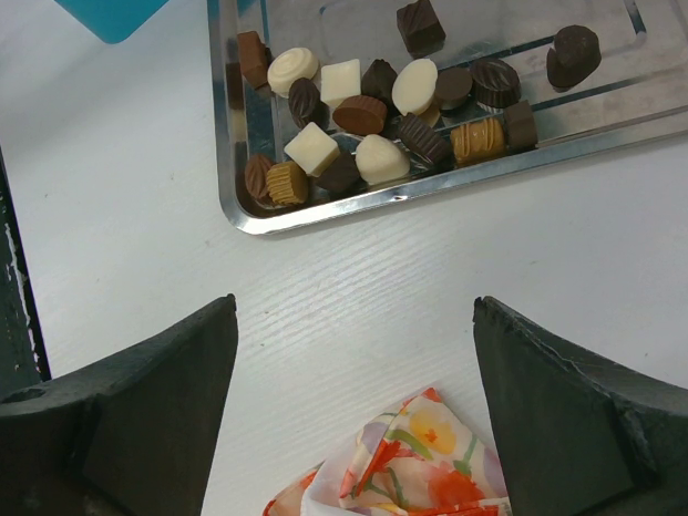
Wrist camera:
The breadth of the chocolate at (x=496, y=79) is about 27 mm.
Ranking the chocolate at (x=496, y=79) and the floral cloth by depth, the farther comes out as the chocolate.
